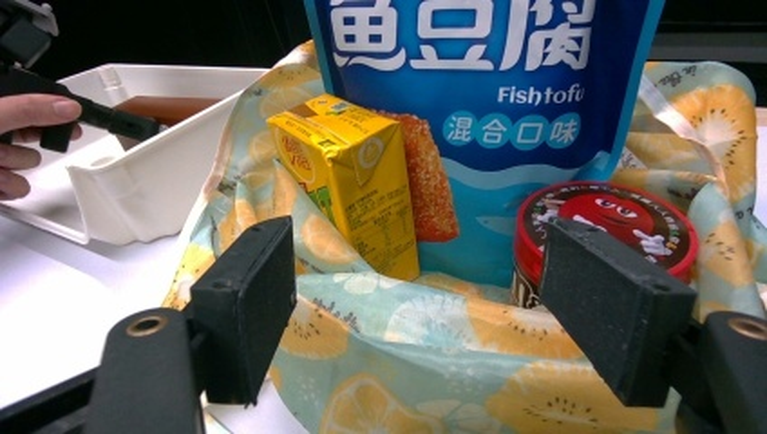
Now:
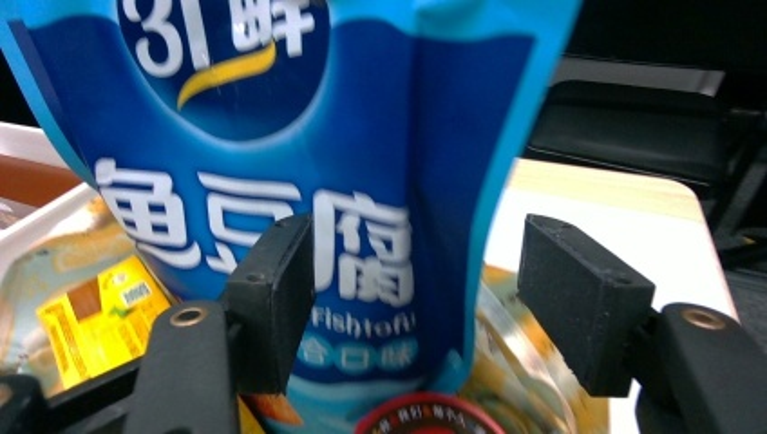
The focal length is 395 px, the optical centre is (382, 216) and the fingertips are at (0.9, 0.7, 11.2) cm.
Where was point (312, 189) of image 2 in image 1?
out of view
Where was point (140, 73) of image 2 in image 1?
out of view
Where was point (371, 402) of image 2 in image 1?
[532, 188]
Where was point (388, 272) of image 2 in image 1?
[574, 33]
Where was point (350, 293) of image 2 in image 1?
[535, 65]
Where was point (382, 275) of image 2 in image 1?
[569, 38]
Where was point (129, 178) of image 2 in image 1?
out of view
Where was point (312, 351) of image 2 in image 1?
[492, 130]
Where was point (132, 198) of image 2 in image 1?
[357, 13]
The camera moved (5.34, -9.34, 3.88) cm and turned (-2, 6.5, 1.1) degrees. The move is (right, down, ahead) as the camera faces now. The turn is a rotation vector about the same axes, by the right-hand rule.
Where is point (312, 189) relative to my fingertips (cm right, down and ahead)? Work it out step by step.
Match in image 1: out of view, so can't triangulate
Estimated depth ≈ 11.8 cm
Right of the camera = (x − centre x) × depth ÷ focal length = (312 − 382) × 11.8 ÷ 395 = -2.1 cm
Down from the camera = (y − centre y) × depth ÷ focal length = (189 − 216) × 11.8 ÷ 395 = -0.8 cm
From the fingertips = (right, down, depth) − fingertips = (-2.1, -0.8, 11.8) − (0.9, 0.7, 11.2) = (-3.0, -1.5, 0.6) cm
Would closing now pinch that exact spot? maybe
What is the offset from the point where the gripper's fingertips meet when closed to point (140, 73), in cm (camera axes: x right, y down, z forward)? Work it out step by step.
Match in image 1: out of view, so can't triangulate
Estimated depth ≈ 12.0 cm
Right of the camera ≈ -7.5 cm
Down from the camera ≈ -4.4 cm
From the fingertips = (right, down, depth) − fingertips = (-7.5, -4.4, 12.0) − (0.9, 0.7, 11.2) = (-8.4, -5.1, 0.8) cm
Would closing now pinch that exact spot? no
